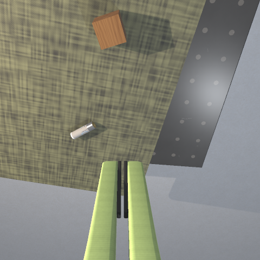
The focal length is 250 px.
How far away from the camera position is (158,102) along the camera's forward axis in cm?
44.6

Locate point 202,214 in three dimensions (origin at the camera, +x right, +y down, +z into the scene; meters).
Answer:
(0.545, 0.640, 1.916)

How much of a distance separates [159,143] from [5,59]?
1.024ft

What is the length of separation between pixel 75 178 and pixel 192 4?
1.320ft

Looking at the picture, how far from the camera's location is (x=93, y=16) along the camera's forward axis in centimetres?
36.6

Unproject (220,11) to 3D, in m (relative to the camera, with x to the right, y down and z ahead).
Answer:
(0.130, -0.170, 0.366)

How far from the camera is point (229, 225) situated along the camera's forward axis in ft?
6.529

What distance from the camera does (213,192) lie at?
178.3cm

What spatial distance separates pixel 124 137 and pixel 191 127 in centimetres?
12.9

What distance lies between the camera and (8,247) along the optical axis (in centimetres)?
216.5

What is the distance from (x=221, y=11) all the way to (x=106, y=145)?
0.990 feet

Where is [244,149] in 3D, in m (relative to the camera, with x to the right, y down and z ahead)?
(0.699, 0.121, 1.568)

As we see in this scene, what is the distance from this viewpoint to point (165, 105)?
450 mm

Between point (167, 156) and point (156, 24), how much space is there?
0.844 ft

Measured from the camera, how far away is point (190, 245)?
7.018ft

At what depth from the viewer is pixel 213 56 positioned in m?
0.402

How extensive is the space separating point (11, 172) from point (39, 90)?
0.718 ft

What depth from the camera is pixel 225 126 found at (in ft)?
4.833
